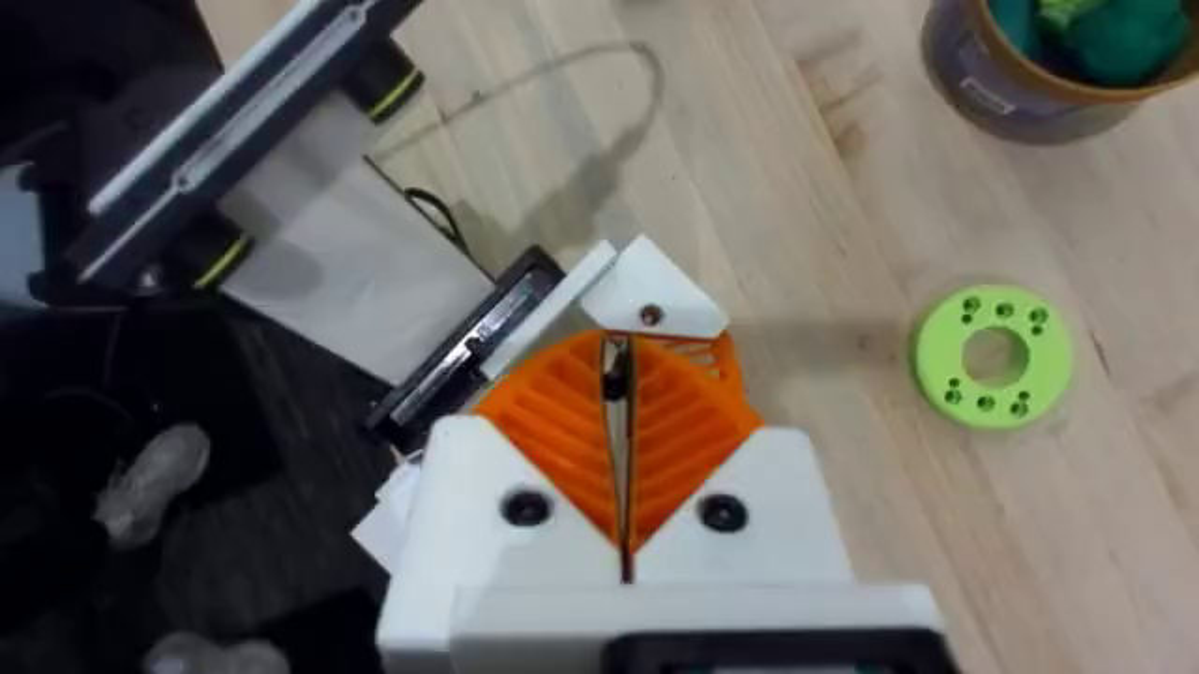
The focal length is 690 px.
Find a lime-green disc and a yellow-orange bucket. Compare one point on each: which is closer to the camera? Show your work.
Lime-green disc: at (993, 356), depth: about 42.7 cm
Yellow-orange bucket: at (1050, 85), depth: about 33.7 cm
Compare the depths: 33.7 < 42.7
Answer: yellow-orange bucket
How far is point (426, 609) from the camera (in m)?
0.10
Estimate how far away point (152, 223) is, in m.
0.17
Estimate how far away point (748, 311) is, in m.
0.45
